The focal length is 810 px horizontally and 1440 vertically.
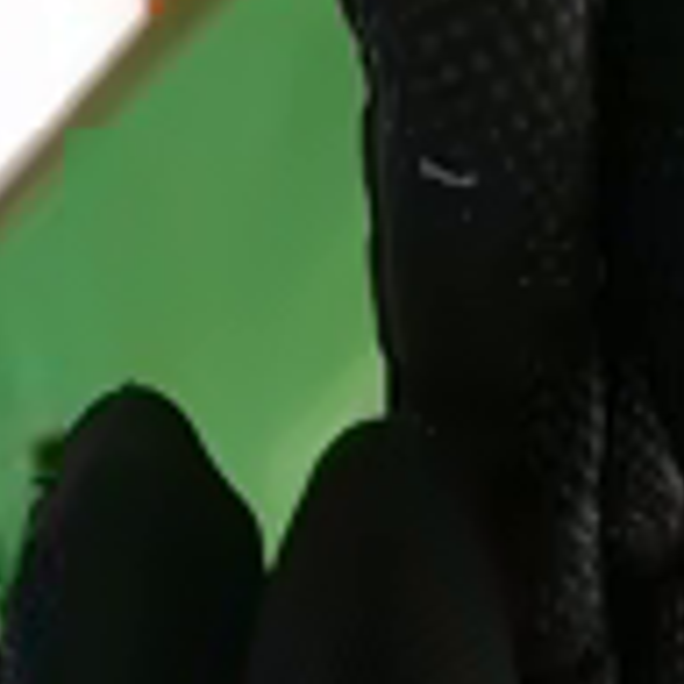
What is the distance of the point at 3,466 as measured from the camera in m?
1.328

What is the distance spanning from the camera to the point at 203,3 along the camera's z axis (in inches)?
16.65

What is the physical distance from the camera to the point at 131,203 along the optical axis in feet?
4.148

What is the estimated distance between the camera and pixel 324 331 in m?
1.276

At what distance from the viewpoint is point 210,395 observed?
1292 mm

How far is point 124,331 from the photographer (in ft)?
4.227

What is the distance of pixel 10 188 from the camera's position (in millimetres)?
399

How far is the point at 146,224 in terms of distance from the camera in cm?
126.9
